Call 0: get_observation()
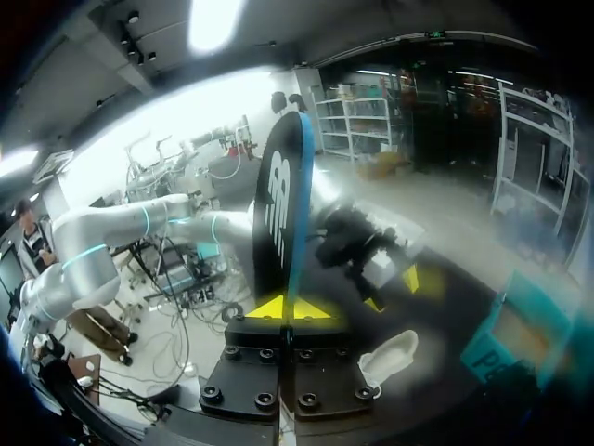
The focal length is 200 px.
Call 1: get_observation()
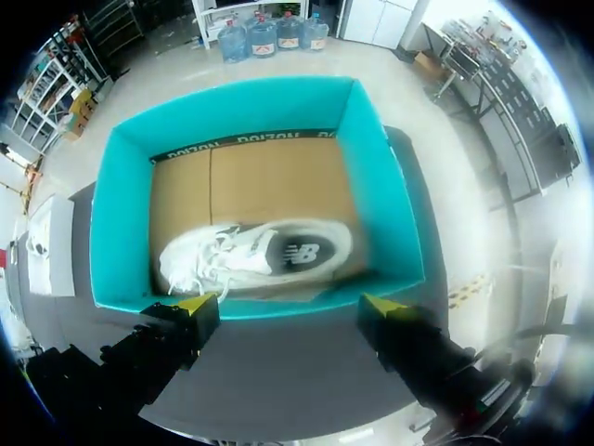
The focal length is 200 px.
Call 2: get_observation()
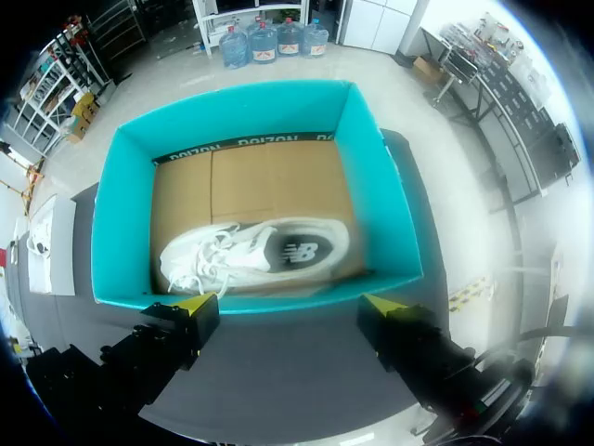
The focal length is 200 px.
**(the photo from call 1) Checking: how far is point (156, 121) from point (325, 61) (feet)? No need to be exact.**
Point (156, 121) and point (325, 61) sit about 7 feet from each other.

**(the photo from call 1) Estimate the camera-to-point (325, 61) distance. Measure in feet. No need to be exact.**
The depth of point (325, 61) is 5 feet.

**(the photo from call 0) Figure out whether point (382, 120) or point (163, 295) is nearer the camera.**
Between point (382, 120) and point (163, 295), the nearer to the camera turns out to be point (163, 295).

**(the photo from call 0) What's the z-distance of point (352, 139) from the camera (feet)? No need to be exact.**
Point (352, 139) appears at a camera distance of 13 feet.

